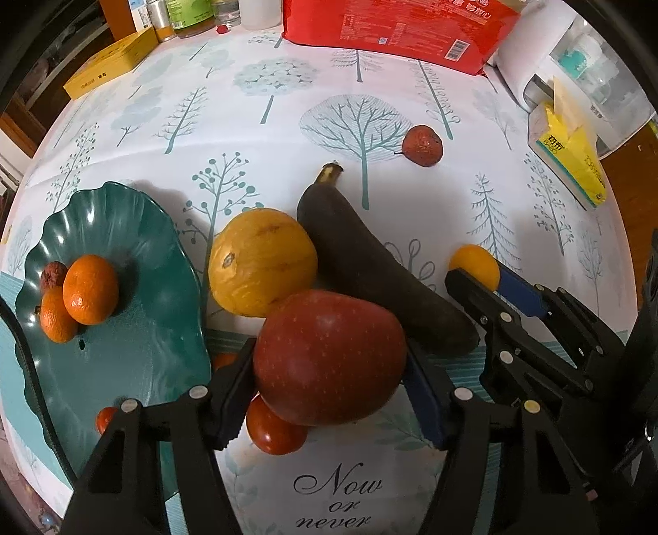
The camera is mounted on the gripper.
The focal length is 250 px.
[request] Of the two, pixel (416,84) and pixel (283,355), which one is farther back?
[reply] pixel (416,84)
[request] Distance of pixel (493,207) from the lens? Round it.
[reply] 7 in
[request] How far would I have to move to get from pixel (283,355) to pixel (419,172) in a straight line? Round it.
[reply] 7 in
